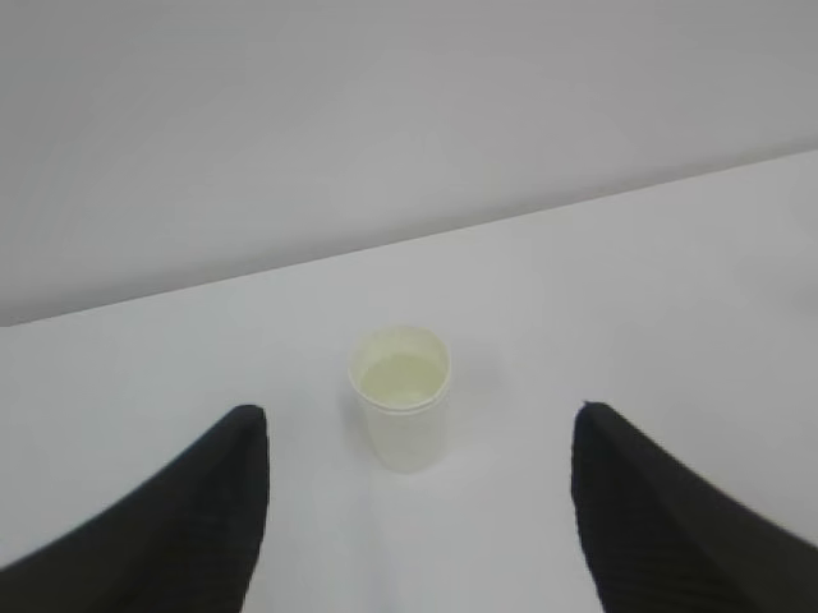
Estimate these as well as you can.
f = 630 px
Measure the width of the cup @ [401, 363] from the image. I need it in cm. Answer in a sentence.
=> To grasp the cup @ [401, 363], the gripper must open about 5.4 cm.
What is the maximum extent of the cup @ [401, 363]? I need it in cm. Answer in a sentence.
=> Based on the photo, the length of the cup @ [401, 363] is estimated at 10.1 cm.
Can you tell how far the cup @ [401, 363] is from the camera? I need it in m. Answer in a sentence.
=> The camera is separated from the cup @ [401, 363] by 0.450 m.
